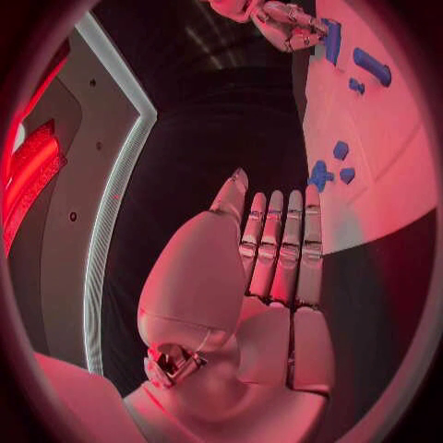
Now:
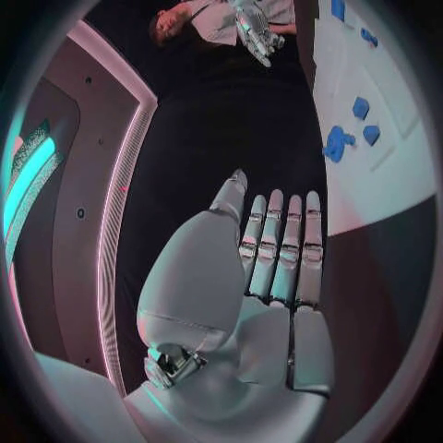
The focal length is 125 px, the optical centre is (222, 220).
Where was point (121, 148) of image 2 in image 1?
[118, 156]
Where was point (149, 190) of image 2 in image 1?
[142, 203]
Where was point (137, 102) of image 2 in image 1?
[138, 114]
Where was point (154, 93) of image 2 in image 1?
[154, 107]
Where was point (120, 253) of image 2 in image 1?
[109, 262]
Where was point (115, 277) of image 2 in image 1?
[103, 287]
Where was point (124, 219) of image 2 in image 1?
[115, 228]
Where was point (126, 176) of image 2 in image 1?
[121, 186]
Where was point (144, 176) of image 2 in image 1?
[139, 188]
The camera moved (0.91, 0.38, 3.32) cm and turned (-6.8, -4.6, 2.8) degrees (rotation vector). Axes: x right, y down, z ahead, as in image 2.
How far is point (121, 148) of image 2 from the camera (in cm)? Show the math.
In image 1: (118, 156)
Lens distortion: too large to triangulate
Depth by eye: about 101.0 cm
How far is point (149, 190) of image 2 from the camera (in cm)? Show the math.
In image 1: (142, 203)
Lens distortion: too large to triangulate
Depth by eye: about 90.2 cm
